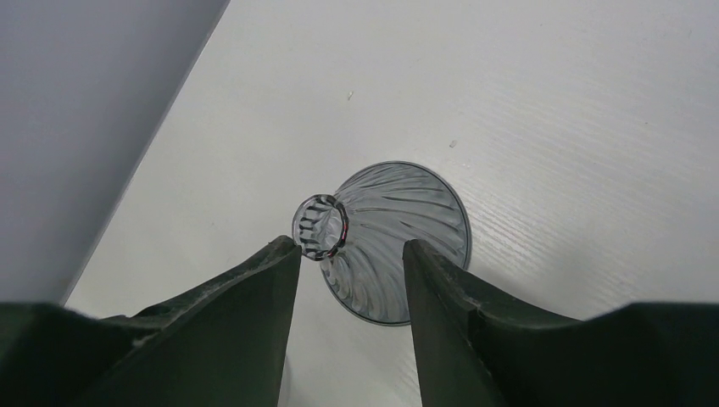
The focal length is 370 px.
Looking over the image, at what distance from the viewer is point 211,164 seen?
1.111ft

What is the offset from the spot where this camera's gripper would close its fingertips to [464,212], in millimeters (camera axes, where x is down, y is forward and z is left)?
(-12, 73, -68)

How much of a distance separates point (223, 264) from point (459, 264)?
0.652 feet

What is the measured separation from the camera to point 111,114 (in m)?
0.402

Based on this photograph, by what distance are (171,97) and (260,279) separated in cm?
41.9

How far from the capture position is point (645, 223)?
182mm

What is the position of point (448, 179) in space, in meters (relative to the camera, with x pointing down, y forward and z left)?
(-0.014, 0.233, -0.058)

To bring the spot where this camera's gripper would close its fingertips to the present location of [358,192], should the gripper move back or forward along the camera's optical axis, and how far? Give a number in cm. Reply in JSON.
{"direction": "forward", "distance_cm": 11.0}

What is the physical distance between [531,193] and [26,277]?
0.542m

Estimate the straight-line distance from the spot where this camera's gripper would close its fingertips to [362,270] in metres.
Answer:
0.102

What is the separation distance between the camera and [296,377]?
0.260m

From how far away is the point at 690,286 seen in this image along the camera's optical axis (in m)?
0.170

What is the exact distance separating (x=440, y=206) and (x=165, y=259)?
26.7cm

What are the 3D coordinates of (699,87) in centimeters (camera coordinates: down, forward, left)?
(-5.7, 18.1, -17.2)

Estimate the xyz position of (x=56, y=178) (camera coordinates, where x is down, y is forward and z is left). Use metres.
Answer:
(-0.026, 0.395, 0.328)

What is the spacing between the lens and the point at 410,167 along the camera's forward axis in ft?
0.805

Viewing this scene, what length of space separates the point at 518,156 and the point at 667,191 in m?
0.072

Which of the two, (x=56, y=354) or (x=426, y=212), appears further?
(x=426, y=212)

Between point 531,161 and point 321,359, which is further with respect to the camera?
point 321,359

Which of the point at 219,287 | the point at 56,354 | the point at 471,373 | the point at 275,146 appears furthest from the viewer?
the point at 275,146

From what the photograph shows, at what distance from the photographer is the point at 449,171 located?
233mm

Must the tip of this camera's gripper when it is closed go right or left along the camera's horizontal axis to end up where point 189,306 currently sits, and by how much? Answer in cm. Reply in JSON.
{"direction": "left", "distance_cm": 3.3}

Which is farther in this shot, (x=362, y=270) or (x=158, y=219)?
(x=158, y=219)

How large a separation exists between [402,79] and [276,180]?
12.6cm

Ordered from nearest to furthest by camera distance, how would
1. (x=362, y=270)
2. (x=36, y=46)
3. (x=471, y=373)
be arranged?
(x=471, y=373)
(x=362, y=270)
(x=36, y=46)

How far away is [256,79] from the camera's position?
0.329m

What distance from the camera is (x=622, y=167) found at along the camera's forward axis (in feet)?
0.625
